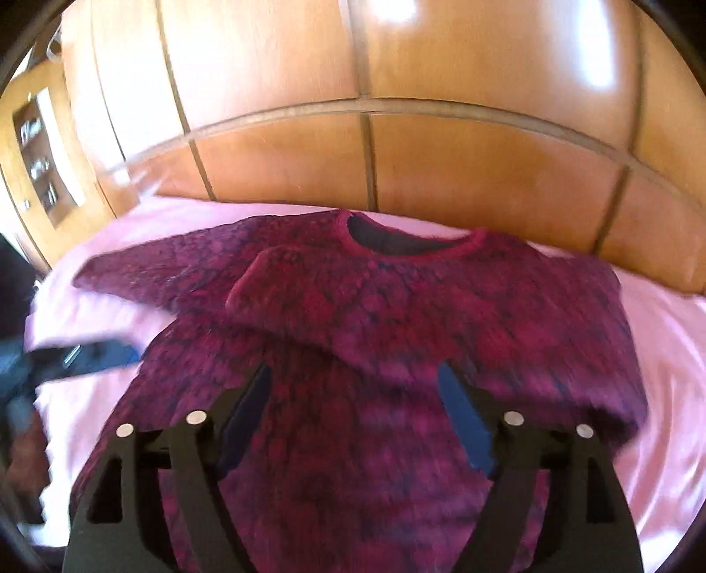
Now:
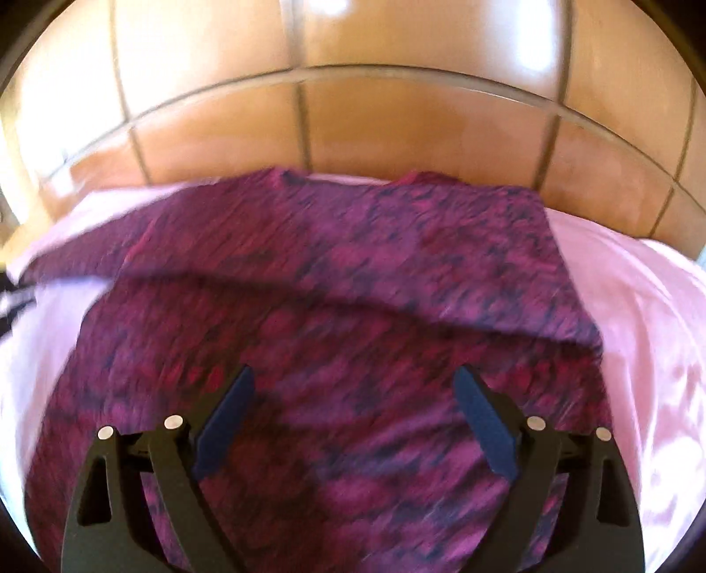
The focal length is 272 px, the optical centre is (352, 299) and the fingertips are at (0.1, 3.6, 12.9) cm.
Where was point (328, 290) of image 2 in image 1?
[365, 351]
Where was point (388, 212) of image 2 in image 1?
[443, 270]
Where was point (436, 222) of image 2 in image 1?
[490, 285]
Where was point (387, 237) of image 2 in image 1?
[438, 298]
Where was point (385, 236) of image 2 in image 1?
[436, 297]
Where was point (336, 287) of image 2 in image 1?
[374, 348]
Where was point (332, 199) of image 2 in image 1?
[390, 249]
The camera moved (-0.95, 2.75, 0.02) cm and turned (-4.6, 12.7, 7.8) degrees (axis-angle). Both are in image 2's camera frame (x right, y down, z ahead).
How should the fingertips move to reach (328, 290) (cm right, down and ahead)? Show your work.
Match in image 1: (365, 351)
Lens distortion: small
Corrected for the turn = (365, 351) rotated by (4.6, -12.7, -7.8) degrees = (310, 331)
Parallax in y = 331 - 290 = 41 px
Pixels from centre = 331 - 299 = 32 px
Depth = (focal length × move down - pixels from centre × move ahead) / parallax = (272 × 2.75 - 32 × 0.02) / 41 = (748 - 0.64) / 41 = 747.36 / 41 = 18.2 cm
Right of the camera = (x - centre x) × depth / focal length = (328 - 352) × 18.2 / 272 = -1.6 cm
Down from the camera = (y - centre y) × depth / focal length = (290 - 299) × 18.2 / 272 = -0.6 cm
Offset = (right, down, depth) - fingertips = (-1.6, -0.6, 18.2) - (0.1, 3.6, 12.9) = (-1.7, -4.2, 5.3) cm
If I closed now, would that point be between the fingertips? no
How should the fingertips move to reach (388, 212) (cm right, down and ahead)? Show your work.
Match in image 1: (443, 270)
Lens distortion: too large to triangulate
Depth by eye ≈ 23.0 cm
Right of the camera ≈ 3.1 cm
Down from the camera ≈ -7.7 cm
Offset = (right, down, depth) - fingertips = (3.1, -7.7, 23.0) - (0.1, 3.6, 12.9) = (3.0, -11.3, 10.1) cm
If I closed now, would that point be between the fingertips? no
